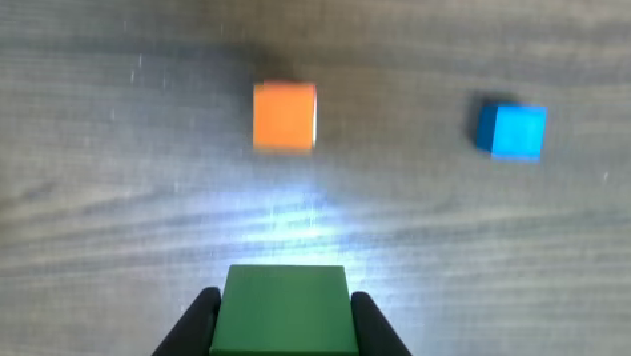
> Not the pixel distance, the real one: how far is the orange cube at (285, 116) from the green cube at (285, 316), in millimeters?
Approx. 136 millimeters
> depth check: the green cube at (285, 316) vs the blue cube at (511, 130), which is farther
The blue cube
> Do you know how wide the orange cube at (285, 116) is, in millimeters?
Approx. 30 millimeters
